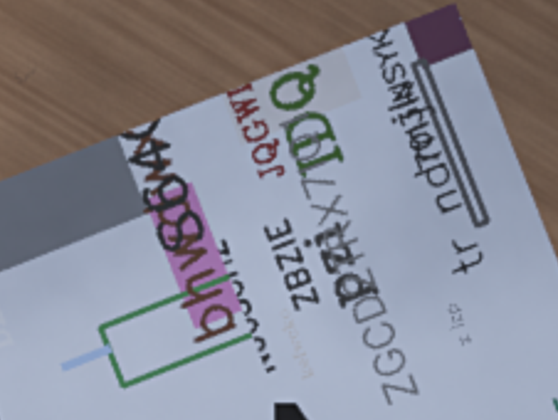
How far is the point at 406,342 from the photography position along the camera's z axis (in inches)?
5.93

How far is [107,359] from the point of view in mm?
147

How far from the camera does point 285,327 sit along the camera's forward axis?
14.8 centimetres

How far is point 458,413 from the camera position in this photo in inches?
6.05

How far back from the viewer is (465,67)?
0.143 metres

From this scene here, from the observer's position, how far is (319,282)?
0.147 m

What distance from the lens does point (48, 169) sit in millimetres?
140
